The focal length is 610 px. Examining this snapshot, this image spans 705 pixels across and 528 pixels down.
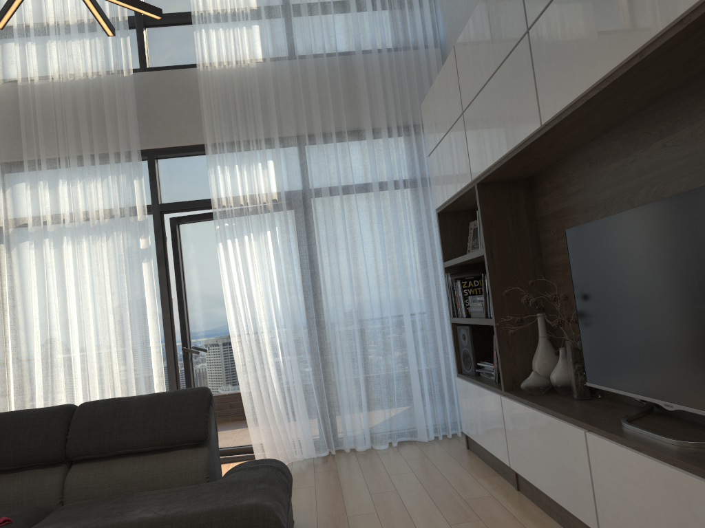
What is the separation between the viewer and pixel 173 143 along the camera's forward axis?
4.77 m

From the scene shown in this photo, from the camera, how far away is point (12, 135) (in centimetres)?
465

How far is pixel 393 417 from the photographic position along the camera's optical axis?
179 inches

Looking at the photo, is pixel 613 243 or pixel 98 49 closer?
pixel 613 243

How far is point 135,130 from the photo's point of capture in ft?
15.1

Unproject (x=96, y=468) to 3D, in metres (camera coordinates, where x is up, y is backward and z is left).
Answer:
(-0.93, -2.78, 1.17)

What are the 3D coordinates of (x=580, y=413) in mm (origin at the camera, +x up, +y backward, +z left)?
(-620, -2527, -945)

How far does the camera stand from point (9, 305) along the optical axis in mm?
4397

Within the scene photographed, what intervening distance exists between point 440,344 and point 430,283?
1.53 feet

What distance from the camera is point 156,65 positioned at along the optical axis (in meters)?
4.94

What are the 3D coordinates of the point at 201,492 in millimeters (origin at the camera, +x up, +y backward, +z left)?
(-917, -2445, 605)

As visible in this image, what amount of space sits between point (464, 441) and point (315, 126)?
262 centimetres

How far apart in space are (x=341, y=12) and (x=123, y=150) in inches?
80.8

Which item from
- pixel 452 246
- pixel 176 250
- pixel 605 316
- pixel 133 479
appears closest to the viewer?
pixel 605 316

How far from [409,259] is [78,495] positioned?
279 centimetres

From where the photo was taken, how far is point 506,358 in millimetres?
3305

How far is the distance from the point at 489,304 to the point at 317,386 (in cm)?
172

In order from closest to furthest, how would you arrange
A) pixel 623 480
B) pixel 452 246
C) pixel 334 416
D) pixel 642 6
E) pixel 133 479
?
pixel 642 6 < pixel 623 480 < pixel 133 479 < pixel 452 246 < pixel 334 416

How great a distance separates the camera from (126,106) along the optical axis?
15.5 ft

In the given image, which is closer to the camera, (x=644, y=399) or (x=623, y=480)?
(x=623, y=480)

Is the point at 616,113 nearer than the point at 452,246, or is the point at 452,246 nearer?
the point at 616,113

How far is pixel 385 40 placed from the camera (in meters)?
4.91

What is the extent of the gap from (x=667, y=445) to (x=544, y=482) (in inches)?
38.3
